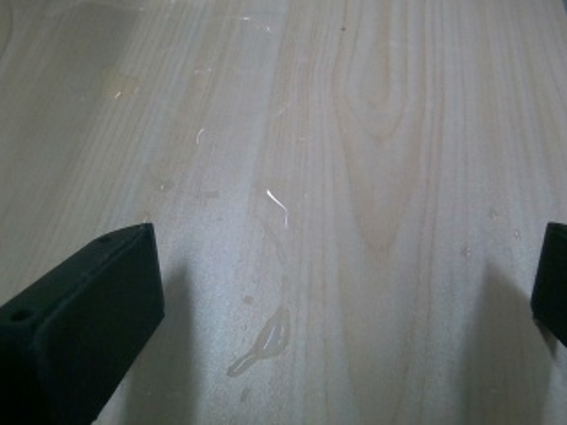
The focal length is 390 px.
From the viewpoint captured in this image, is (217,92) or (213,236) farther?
(217,92)

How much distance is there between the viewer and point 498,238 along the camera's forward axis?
104 mm

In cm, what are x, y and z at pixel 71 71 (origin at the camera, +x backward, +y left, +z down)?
(-14.0, 7.4, -5.0)

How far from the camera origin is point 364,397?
0.09m

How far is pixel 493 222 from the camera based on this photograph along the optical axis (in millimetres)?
107

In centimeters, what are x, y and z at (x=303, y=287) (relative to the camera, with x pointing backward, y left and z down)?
(-10.1, -0.5, 2.0)

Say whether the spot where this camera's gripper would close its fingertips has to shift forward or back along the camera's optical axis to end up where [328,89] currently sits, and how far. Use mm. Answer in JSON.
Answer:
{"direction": "forward", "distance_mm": 19}

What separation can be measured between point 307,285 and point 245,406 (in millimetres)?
32

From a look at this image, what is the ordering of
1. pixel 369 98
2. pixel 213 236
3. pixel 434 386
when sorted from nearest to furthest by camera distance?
pixel 434 386, pixel 213 236, pixel 369 98

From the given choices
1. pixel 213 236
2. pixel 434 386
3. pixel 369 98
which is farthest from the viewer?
pixel 369 98

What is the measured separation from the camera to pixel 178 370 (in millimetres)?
93

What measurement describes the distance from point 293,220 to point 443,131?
0.06 m

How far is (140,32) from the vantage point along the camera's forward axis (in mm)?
148

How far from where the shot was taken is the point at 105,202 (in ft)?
0.38

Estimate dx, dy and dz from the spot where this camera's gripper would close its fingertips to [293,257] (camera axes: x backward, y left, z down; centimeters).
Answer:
(0.8, 1.4, 0.5)

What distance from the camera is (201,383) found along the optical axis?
92mm

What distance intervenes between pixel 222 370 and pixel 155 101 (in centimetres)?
8.9

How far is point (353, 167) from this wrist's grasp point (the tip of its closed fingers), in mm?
22

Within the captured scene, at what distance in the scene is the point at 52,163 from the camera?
4.80 inches

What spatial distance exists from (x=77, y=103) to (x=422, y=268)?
0.12m

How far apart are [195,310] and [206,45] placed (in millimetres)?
98

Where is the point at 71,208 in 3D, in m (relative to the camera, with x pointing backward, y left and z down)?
(-0.115, 0.061, -0.001)

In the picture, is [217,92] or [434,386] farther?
[217,92]

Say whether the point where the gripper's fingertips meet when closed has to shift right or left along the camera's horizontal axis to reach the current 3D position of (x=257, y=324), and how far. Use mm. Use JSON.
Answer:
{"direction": "left", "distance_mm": 23}

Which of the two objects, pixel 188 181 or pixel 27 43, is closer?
pixel 188 181

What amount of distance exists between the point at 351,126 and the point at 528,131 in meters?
0.06

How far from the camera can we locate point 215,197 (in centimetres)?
11.4
